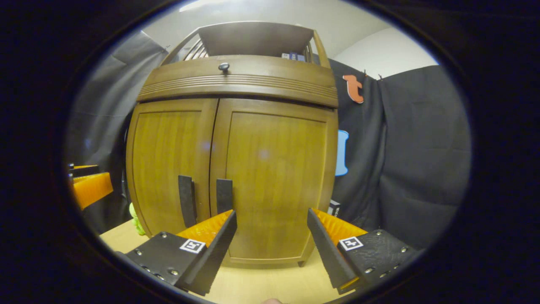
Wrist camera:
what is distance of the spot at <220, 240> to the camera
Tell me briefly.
About 84 mm.
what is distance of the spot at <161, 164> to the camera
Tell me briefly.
About 239 mm.
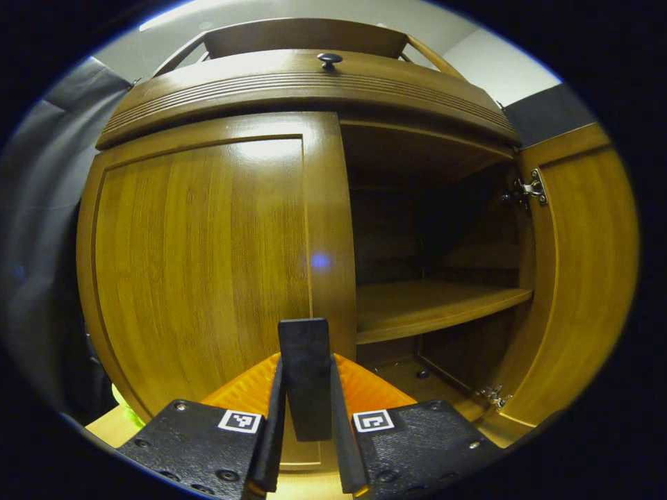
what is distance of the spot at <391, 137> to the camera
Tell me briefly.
About 213 mm.
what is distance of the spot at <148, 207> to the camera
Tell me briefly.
About 134 mm.
